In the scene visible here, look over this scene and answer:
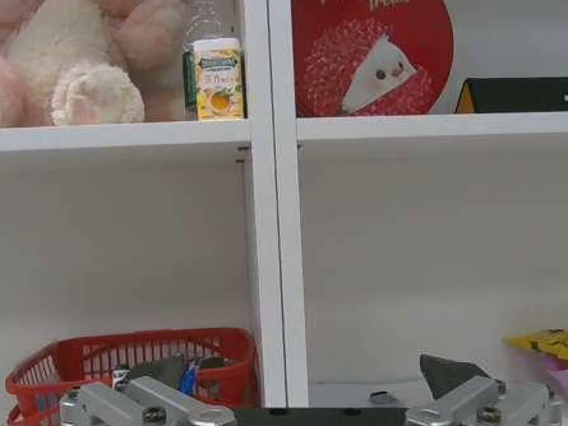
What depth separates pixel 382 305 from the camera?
27.19 inches

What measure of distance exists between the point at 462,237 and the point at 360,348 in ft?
0.693

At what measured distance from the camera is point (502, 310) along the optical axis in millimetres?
709

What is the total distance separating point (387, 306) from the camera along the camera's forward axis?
692mm

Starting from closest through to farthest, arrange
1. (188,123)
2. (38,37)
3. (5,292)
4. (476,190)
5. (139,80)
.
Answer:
1. (188,123)
2. (38,37)
3. (139,80)
4. (5,292)
5. (476,190)

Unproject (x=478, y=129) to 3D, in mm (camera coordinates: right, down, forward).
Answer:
(169, -73, 443)

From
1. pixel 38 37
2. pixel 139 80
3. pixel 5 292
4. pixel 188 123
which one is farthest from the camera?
pixel 5 292

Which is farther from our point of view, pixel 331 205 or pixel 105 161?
pixel 331 205

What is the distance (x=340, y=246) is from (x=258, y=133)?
0.984 ft

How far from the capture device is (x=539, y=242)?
0.713 meters

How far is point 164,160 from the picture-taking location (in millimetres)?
544

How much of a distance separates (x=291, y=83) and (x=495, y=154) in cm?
37.7

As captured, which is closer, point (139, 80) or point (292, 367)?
point (292, 367)

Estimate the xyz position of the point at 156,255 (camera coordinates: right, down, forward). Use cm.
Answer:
(-16.7, 5.6, 64.8)

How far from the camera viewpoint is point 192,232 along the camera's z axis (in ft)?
2.143

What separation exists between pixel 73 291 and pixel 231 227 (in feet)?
0.724

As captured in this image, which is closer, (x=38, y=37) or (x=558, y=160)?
(x=38, y=37)

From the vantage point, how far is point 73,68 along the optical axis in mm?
430

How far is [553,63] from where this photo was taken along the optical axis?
0.706 meters

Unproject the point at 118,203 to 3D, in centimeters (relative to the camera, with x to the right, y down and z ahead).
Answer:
(-21.3, -1.2, 64.1)

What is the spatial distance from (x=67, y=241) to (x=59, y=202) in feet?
0.168

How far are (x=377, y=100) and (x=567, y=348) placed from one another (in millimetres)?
391

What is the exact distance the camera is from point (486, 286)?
0.706 metres
